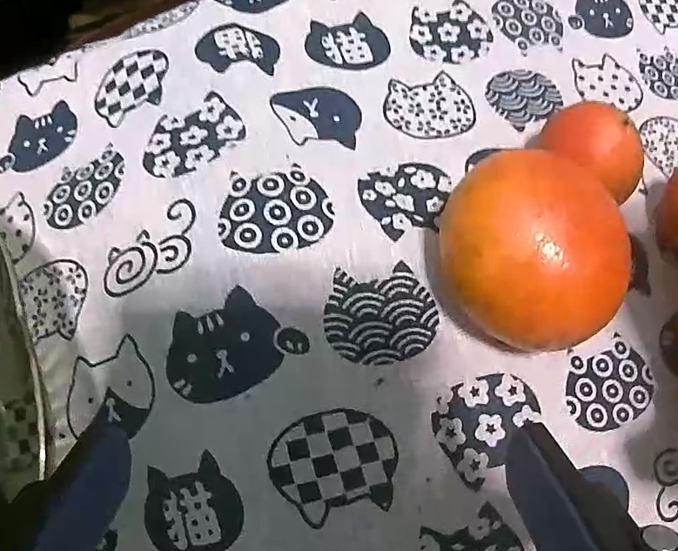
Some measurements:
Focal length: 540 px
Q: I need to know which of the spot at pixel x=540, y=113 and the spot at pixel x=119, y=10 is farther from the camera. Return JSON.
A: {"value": "spot at pixel x=119, y=10"}
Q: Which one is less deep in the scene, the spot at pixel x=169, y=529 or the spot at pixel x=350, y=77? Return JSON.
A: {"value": "spot at pixel x=169, y=529"}
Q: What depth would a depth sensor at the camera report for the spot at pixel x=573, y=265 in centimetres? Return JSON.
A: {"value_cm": 14.2}
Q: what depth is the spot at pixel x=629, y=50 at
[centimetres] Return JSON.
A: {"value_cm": 24.8}
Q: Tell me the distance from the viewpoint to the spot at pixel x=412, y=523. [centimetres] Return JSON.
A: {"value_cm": 14.8}
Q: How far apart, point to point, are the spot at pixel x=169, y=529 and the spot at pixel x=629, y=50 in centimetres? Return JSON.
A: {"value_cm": 31.5}
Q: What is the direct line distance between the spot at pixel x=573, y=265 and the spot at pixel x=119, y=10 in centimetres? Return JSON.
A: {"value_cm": 70.6}
